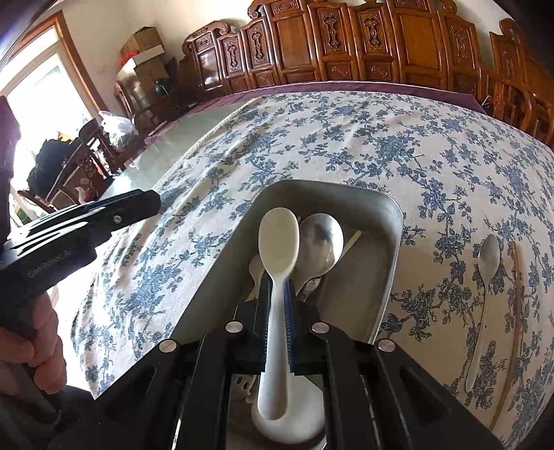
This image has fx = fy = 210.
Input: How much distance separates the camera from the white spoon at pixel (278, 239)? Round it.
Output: 15 cm
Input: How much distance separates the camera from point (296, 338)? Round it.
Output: 8 cm
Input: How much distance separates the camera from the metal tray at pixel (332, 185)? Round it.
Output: 17 cm
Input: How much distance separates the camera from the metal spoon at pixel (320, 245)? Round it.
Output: 16 cm
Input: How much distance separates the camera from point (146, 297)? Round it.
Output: 22 cm
